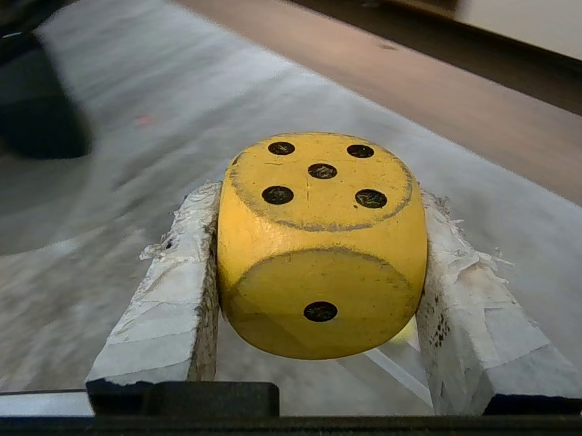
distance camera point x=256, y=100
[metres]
approx. 1.210 m

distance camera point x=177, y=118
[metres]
approx. 1.177 m

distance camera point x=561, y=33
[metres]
approx. 1.045 m

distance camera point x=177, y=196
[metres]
approx. 0.921 m

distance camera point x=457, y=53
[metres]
approx. 1.295 m

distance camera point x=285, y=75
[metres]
approx. 1.281 m

